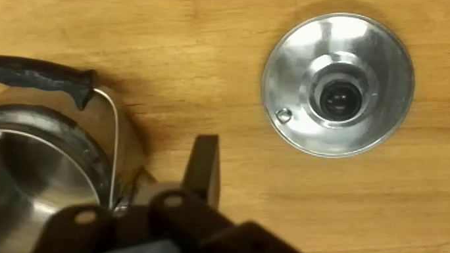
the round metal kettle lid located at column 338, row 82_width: 9.5 centimeters
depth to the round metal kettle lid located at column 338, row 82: 29.3 centimeters
